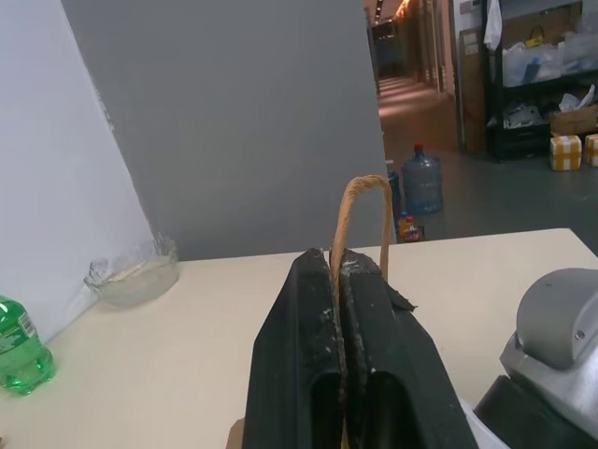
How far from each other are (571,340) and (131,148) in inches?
31.04

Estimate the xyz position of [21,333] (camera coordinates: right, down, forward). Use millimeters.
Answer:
(-350, 132, 469)

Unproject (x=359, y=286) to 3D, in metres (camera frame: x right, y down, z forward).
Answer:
(0.012, 0.011, 0.074)

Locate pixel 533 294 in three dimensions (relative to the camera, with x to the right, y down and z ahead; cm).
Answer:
(12.4, 3.4, 19.1)

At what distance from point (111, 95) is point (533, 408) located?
806 millimetres

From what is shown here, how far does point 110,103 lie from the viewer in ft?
2.39

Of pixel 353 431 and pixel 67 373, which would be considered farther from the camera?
pixel 67 373

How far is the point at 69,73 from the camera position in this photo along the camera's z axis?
0.67 m

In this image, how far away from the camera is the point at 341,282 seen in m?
0.08

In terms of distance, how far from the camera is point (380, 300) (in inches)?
2.79

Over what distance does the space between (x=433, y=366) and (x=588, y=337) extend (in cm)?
15.1

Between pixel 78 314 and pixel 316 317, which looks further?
pixel 78 314

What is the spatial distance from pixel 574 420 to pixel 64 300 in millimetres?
694

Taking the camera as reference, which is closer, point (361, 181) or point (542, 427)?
point (361, 181)

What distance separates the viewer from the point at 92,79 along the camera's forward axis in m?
0.71

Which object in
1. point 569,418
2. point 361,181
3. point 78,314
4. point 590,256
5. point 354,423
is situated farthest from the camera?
point 78,314

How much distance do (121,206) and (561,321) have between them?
2.518 ft

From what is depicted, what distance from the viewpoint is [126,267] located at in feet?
2.40

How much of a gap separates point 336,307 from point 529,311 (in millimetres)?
164

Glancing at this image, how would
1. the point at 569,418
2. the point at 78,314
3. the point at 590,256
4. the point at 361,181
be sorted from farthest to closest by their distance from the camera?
the point at 78,314, the point at 590,256, the point at 569,418, the point at 361,181

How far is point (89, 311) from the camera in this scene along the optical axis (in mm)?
653

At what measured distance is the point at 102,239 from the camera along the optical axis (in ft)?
2.32

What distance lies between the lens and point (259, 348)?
6.7 centimetres
